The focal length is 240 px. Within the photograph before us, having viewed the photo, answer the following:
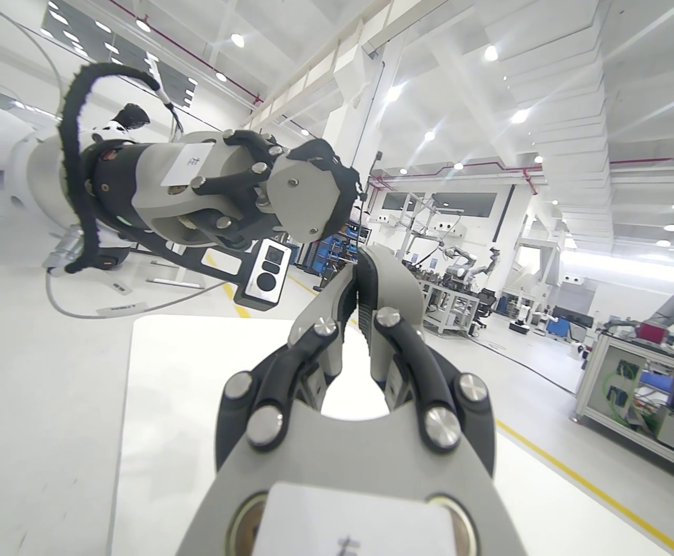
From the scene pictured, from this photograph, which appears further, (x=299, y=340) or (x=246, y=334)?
(x=246, y=334)

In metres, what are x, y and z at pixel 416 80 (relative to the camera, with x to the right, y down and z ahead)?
(1.187, -3.573, 4.668)

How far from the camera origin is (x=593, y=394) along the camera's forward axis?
2309mm

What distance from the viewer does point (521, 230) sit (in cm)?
655.8

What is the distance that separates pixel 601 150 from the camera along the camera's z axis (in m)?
4.187

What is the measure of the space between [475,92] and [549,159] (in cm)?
207.8

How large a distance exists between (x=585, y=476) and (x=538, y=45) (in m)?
4.670

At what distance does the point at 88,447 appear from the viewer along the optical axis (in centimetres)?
23.4

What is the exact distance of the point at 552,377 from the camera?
3474mm

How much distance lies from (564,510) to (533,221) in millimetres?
8051

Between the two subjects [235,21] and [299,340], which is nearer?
[299,340]

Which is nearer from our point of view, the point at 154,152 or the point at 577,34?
the point at 154,152

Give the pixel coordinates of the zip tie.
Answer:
(374, 162)

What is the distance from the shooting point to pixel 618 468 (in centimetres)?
174.1

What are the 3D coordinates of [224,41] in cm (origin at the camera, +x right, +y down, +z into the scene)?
(-324.5, -534.4, 574.9)

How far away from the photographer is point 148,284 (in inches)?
87.28

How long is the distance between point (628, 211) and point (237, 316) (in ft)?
27.977

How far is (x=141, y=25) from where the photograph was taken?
218.30 inches
